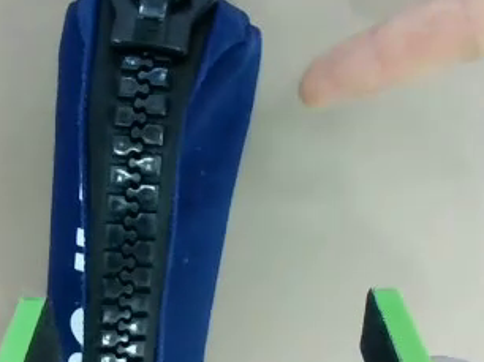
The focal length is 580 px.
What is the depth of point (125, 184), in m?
0.158
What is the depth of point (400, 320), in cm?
11.9
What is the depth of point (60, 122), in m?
0.232
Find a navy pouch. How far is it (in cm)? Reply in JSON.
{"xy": [160, 57], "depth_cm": 15.7}
